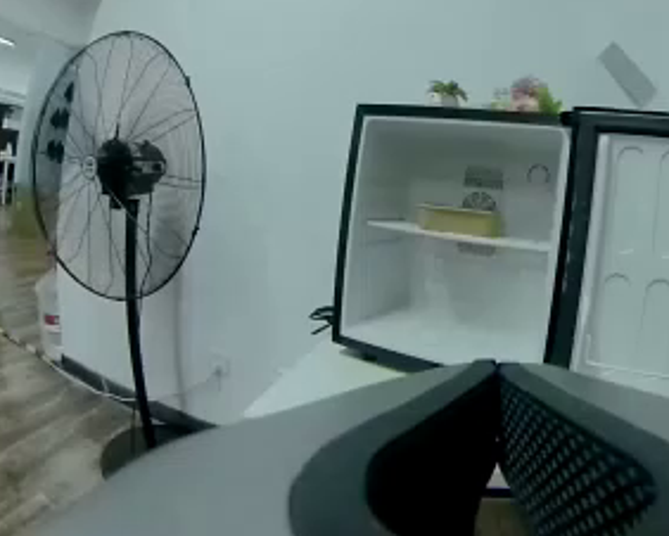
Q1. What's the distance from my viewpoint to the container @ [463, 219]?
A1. The range from the camera to the container @ [463, 219] is 0.613 m.

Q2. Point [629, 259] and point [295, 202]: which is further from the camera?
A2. Of point [629, 259] and point [295, 202], the one with the larger depth is point [295, 202].

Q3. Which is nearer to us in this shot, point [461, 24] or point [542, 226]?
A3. Of the two, point [461, 24] and point [542, 226], the one nearest the camera is point [542, 226].

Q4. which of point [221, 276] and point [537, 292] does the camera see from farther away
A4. When point [221, 276] and point [537, 292] are compared by camera distance, the farther is point [221, 276].

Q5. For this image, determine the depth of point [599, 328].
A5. In this image, the depth of point [599, 328] is roughly 0.394 m.

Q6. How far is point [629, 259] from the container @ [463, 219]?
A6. The 3D distance between point [629, 259] and the container @ [463, 219] comes to 0.308 m.

